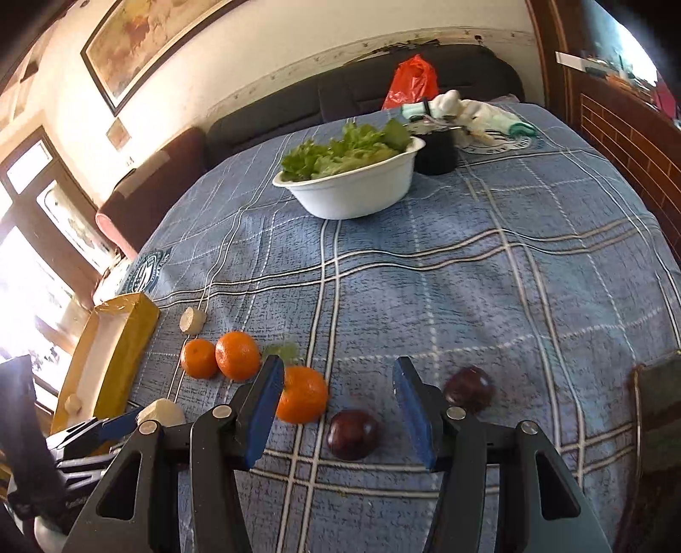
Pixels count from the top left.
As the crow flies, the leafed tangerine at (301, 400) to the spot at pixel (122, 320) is 393 millimeters.
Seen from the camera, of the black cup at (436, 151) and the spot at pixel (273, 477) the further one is the black cup at (436, 151).
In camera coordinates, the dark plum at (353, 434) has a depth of 121 millimeters.
